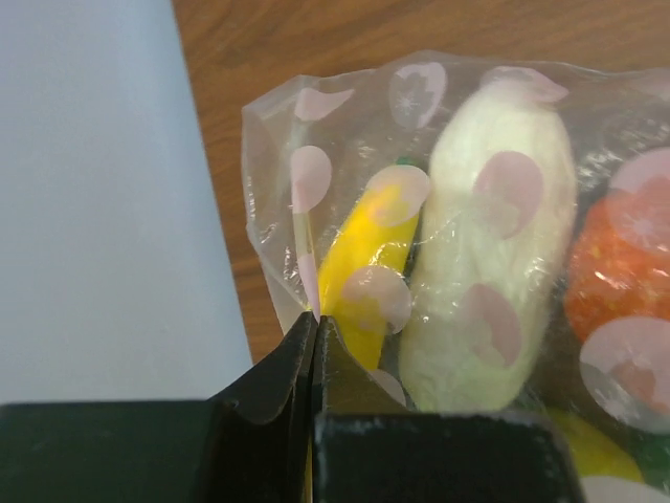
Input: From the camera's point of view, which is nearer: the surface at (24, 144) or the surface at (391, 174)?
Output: surface at (391, 174)
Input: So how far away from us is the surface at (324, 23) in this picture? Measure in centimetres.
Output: 21
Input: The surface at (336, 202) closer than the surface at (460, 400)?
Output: no
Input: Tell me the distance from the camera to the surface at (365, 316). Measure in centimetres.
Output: 15
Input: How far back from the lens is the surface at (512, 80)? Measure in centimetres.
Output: 16
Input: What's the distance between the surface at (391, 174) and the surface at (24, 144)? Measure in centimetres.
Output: 21
